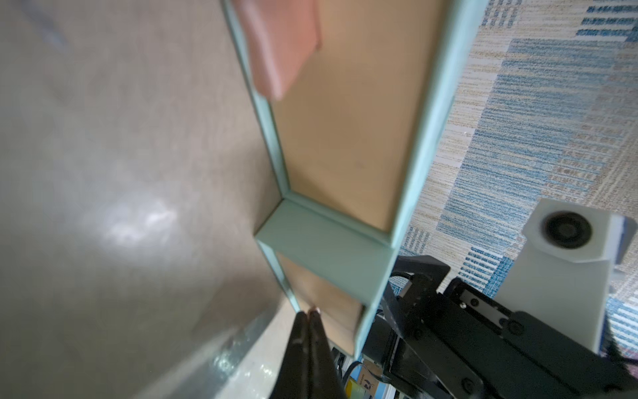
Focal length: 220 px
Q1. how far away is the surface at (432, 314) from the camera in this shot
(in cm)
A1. About 18.7 centimetres.

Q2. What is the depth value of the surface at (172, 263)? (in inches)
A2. About 2.1 inches.

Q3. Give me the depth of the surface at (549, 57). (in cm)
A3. Close to 38.9 centimetres.

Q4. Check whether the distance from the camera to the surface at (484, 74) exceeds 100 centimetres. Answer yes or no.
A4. no

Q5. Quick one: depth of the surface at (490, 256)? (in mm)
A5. Around 519 millimetres.

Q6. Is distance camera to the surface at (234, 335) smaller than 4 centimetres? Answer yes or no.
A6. no

